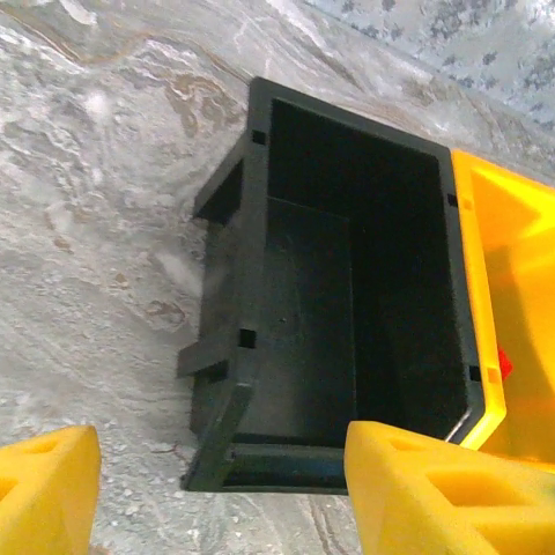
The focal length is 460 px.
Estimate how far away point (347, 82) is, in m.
0.355
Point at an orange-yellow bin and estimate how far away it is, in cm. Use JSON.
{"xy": [517, 222], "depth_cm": 29.3}
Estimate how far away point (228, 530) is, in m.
0.218
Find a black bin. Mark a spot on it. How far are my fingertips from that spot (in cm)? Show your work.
Where the fingertips would meet: at (220, 448), depth ≈ 9.3 cm
Black bin: at (338, 320), depth ≈ 27.5 cm
Forward = object depth − fingertip depth = 27.5 − 9.3 = 18.2 cm
Right of the fingertips ≈ 7.4 cm
Down from the fingertips ≈ -0.9 cm
Distance = √(forward² + right² + down²) = √(18.2² + 7.4² + (-0.9)²) = 19.7 cm
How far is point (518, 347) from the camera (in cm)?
30.1
